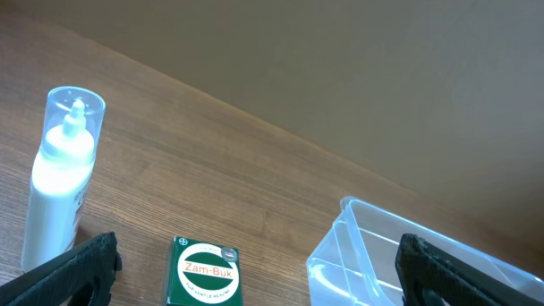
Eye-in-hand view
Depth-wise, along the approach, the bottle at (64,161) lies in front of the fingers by 0.067 m.
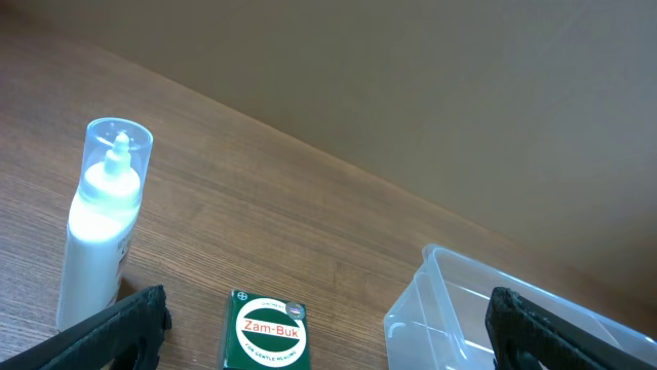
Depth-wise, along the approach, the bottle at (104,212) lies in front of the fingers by 0.067 m.
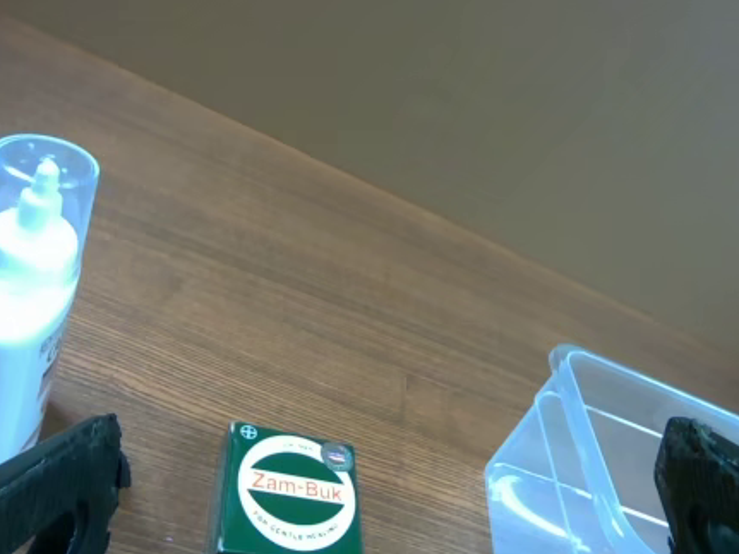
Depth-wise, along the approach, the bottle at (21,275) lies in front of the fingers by 0.067 m.
